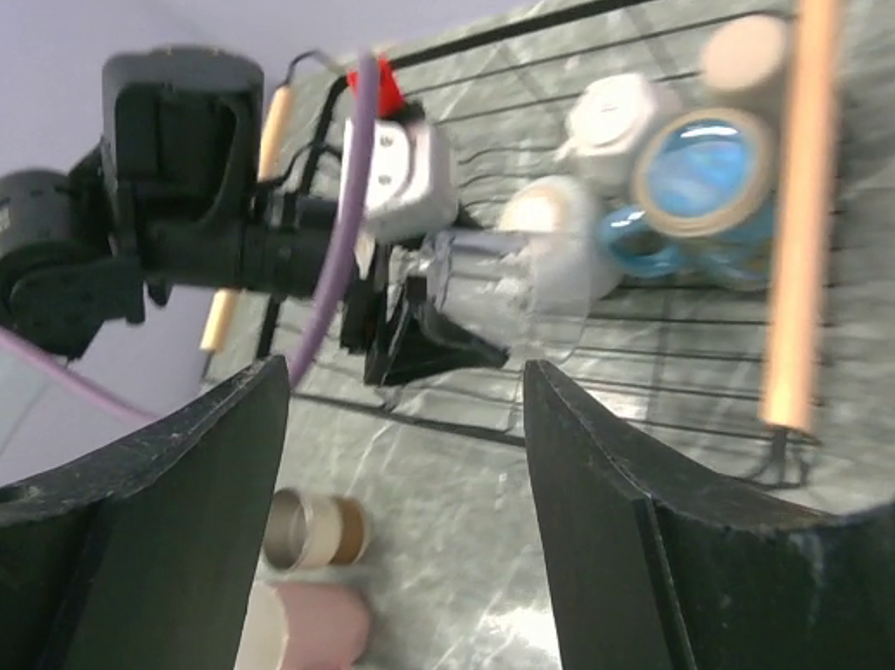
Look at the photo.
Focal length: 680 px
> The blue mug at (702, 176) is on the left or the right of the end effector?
right
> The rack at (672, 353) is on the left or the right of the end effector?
right
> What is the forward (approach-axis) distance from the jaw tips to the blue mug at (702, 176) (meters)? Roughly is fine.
0.23 meters
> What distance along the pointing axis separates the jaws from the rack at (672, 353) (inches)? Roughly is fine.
8 inches
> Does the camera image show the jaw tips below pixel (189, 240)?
yes
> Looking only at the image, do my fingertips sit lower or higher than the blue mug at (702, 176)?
lower
